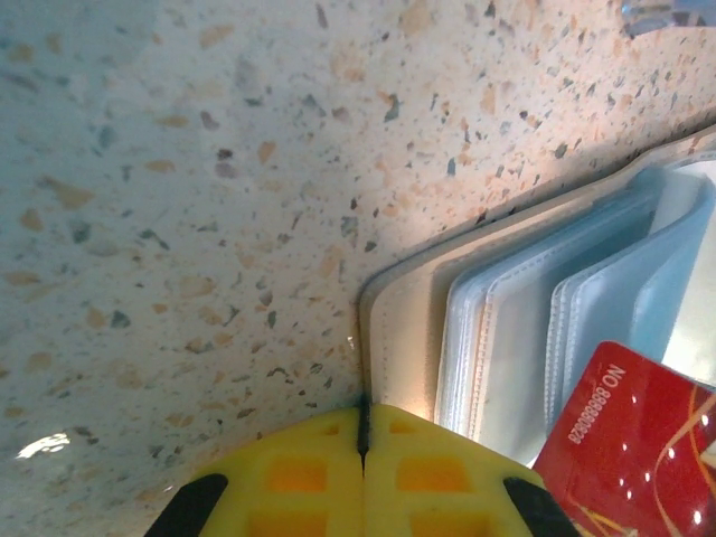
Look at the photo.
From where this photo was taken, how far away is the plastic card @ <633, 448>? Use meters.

In camera coordinates, the plastic card @ <633, 448> has a depth of 0.090 meters.

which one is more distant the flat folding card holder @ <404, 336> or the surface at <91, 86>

Looking at the flat folding card holder @ <404, 336> and the surface at <91, 86>, the one further back is the flat folding card holder @ <404, 336>.

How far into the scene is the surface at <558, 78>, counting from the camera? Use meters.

In this image, the depth of the surface at <558, 78> is roughly 0.077 meters.

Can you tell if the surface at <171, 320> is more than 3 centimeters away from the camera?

Yes

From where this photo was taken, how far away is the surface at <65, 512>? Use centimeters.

Looking through the camera, the surface at <65, 512> is about 6.2 centimeters away.

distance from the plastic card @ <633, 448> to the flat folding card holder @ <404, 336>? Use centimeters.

Between the plastic card @ <633, 448> and the flat folding card holder @ <404, 336>, the distance is 5.6 centimeters.

